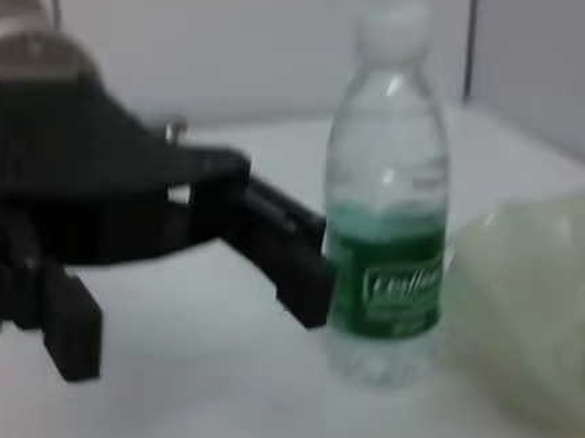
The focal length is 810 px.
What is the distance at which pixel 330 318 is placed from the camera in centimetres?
40.4

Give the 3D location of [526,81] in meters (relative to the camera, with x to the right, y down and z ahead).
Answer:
(0.220, -0.130, 0.767)

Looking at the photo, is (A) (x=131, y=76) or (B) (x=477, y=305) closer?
(B) (x=477, y=305)

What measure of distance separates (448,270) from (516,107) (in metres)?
0.426

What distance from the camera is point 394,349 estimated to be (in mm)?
392

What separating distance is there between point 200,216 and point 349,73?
0.572 m

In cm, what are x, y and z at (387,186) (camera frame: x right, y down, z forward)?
(4.3, -1.5, 36.5)

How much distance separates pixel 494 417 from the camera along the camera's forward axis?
38.1cm

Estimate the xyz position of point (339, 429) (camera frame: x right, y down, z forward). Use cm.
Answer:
(2.2, 9.8, 37.7)

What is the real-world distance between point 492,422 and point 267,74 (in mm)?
519

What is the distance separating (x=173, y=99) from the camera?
81.1cm

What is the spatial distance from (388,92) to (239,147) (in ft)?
1.329

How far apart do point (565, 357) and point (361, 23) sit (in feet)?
0.675

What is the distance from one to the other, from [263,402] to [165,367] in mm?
63

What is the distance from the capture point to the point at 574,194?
1.579 feet

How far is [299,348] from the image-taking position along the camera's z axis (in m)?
0.441

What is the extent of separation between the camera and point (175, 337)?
45.8cm

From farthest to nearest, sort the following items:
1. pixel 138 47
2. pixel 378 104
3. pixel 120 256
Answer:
pixel 138 47 > pixel 378 104 > pixel 120 256

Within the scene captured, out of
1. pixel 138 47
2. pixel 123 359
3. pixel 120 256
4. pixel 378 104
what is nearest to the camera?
pixel 120 256

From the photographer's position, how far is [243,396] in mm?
403

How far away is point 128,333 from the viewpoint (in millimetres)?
462

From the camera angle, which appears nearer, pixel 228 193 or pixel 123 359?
pixel 228 193

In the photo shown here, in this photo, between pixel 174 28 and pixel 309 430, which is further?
pixel 174 28
